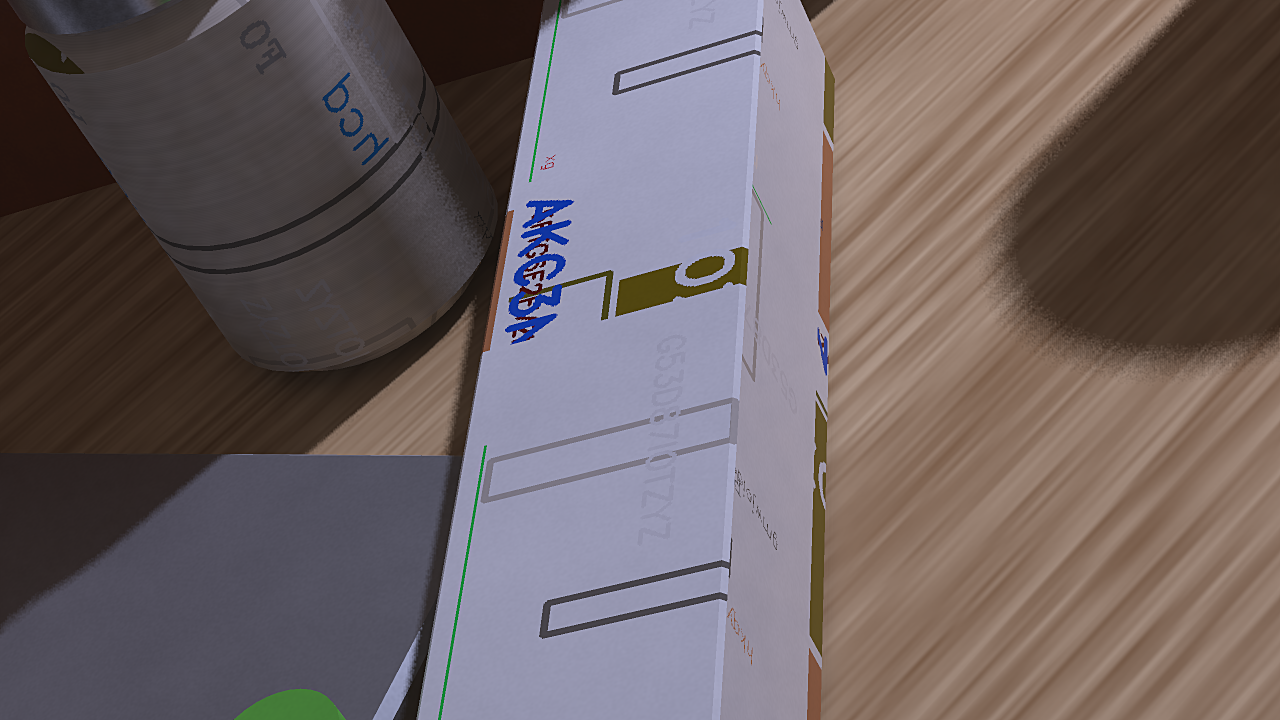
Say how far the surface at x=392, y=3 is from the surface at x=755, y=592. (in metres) Best guess: 0.222 meters.
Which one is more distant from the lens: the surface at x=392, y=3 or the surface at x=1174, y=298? The surface at x=392, y=3.
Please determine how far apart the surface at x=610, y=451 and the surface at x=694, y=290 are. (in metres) Roughly 0.034 meters.
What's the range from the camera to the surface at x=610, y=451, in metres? I'd say 0.365 meters.
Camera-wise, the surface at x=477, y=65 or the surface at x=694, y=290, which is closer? The surface at x=694, y=290 is closer.
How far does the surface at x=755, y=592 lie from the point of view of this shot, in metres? Maybe 0.347 meters.
